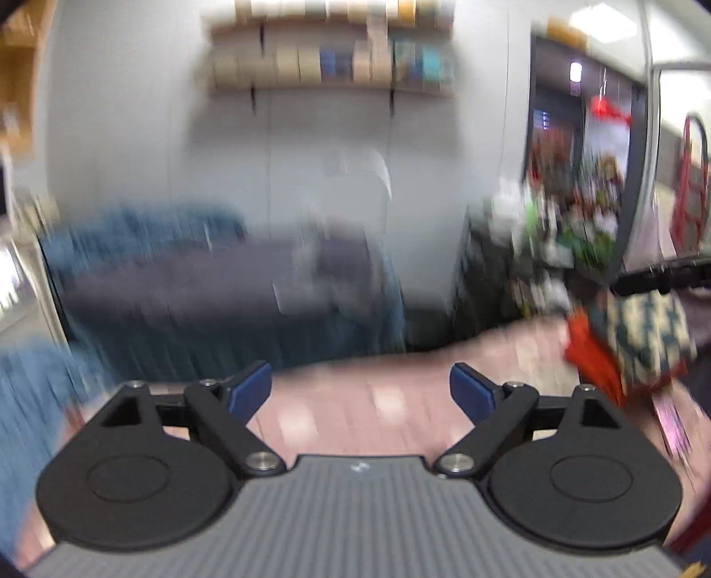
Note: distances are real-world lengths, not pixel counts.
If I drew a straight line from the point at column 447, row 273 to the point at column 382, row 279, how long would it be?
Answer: 0.76m
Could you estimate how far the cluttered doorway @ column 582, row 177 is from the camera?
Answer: 1.78m
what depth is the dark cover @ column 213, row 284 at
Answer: 1.19m
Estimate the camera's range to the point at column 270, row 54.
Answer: 1.31m
